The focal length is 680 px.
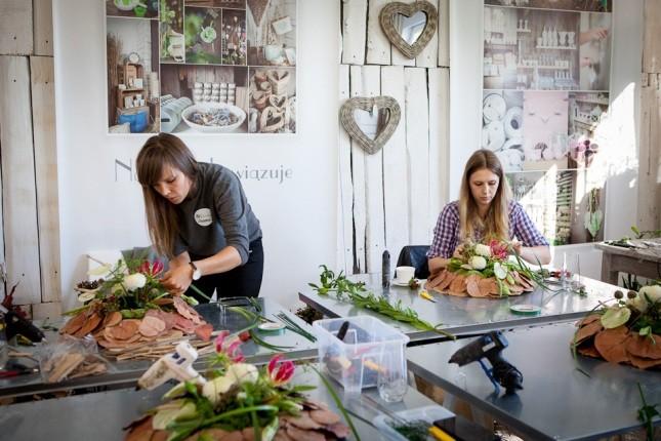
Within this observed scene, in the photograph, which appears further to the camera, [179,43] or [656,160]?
[656,160]

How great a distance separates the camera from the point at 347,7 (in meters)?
4.59

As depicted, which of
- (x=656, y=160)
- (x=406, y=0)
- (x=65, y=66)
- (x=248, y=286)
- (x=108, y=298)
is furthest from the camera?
(x=656, y=160)

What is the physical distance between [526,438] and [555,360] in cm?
54

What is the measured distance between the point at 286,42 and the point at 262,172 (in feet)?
2.82

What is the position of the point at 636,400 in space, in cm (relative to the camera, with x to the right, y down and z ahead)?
(81, 47, 180)

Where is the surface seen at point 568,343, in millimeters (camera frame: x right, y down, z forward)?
(806, 415, 2318)

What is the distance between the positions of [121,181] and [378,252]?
182 cm

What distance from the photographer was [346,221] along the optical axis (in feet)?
15.6

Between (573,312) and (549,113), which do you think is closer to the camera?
(573,312)

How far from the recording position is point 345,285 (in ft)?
10.4

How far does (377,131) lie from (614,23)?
7.40 ft

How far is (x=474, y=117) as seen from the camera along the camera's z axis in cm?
504

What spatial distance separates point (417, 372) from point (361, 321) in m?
0.24

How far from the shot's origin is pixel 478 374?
199 centimetres

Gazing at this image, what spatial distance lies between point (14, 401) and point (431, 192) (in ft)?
11.1

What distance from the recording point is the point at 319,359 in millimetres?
2055

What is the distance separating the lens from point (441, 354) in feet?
7.24

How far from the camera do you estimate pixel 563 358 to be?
216cm

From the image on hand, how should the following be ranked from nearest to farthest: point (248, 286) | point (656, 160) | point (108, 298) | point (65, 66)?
point (108, 298)
point (248, 286)
point (65, 66)
point (656, 160)

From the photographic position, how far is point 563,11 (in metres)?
5.29

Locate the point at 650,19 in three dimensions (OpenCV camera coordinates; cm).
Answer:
(255, -160, 546)

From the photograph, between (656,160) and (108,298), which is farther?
(656,160)
